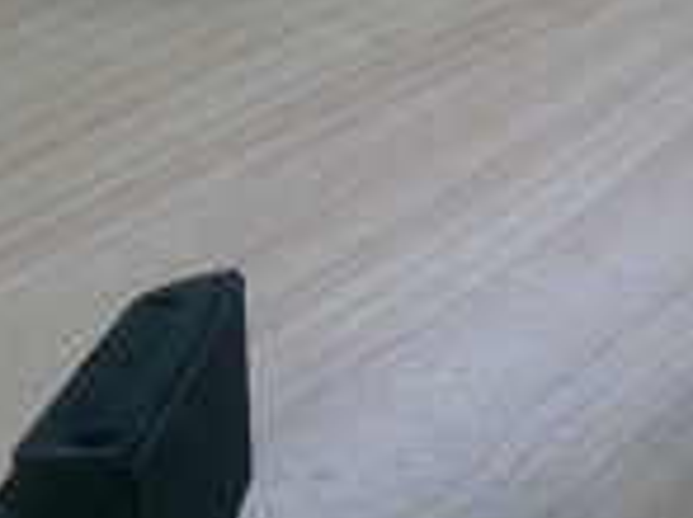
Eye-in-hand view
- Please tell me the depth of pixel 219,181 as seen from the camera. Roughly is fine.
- 0.16 m
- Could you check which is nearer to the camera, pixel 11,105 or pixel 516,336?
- pixel 516,336
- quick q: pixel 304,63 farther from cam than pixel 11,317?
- yes
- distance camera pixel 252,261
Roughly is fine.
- 0.15 m
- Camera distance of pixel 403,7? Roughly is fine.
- 0.19 m
